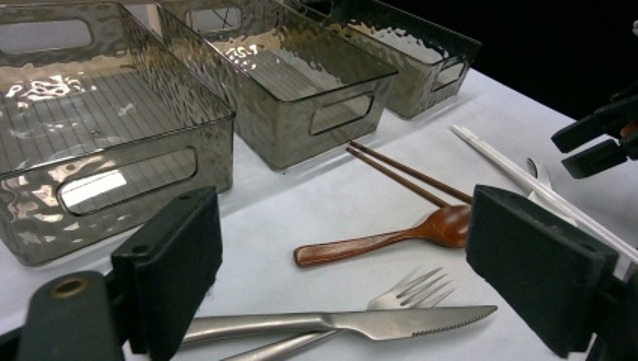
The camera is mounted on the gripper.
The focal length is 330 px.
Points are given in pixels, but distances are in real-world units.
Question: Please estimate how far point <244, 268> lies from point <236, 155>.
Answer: approx. 12.5 cm

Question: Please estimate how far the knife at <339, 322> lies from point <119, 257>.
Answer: approx. 16.8 cm

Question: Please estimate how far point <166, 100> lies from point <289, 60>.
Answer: approx. 19.8 cm

